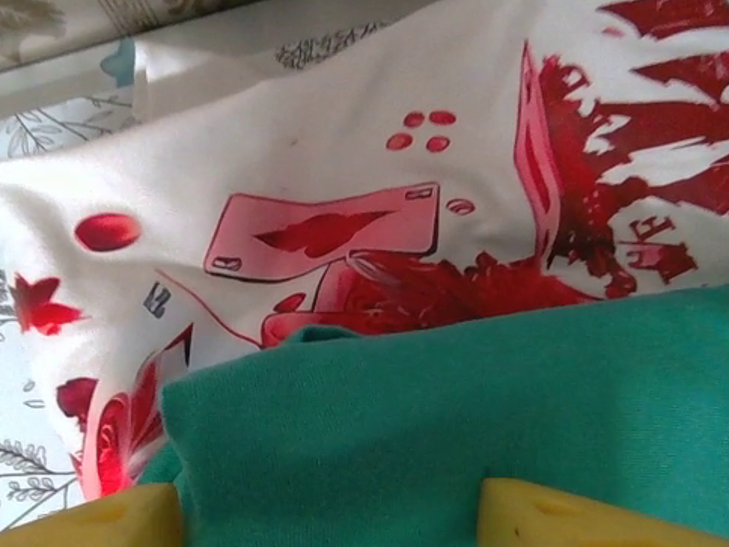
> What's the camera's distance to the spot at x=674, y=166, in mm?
~123 mm.
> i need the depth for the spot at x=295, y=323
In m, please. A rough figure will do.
~0.12 m.
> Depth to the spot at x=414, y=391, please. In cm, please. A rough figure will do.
~9 cm.
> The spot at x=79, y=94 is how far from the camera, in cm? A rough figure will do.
~18 cm.
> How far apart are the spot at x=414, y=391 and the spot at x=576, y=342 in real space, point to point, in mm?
~29 mm.
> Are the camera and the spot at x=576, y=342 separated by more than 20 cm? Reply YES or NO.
NO.
